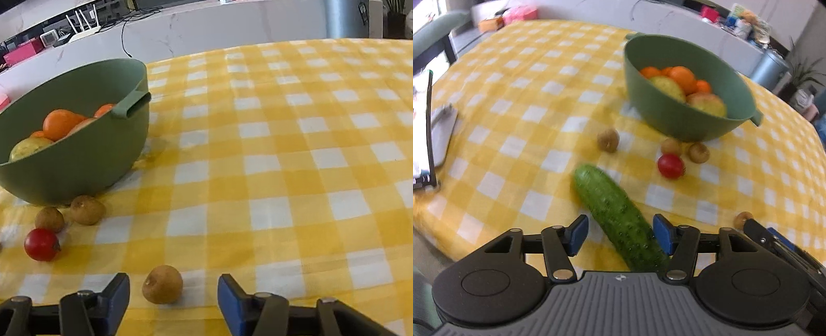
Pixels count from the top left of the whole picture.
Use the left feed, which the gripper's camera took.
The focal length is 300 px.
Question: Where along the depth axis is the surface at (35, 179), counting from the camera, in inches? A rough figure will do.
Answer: 8in

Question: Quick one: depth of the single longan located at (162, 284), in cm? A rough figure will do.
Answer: 16cm

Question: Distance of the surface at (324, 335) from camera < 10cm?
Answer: yes

